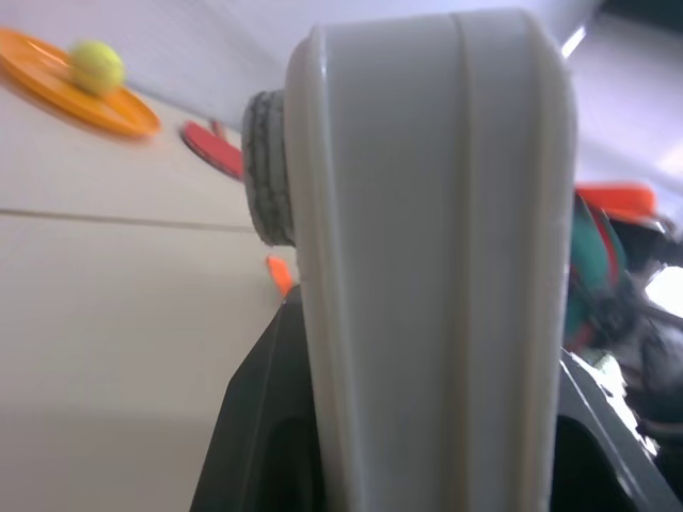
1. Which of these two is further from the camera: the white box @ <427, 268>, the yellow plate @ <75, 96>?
yellow plate
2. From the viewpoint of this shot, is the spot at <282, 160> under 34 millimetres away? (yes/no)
No
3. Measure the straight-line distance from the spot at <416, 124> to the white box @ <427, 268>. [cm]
2.0
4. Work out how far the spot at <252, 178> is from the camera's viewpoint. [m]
0.064
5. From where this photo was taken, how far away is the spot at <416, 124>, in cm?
5.7
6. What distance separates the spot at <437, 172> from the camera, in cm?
5.8
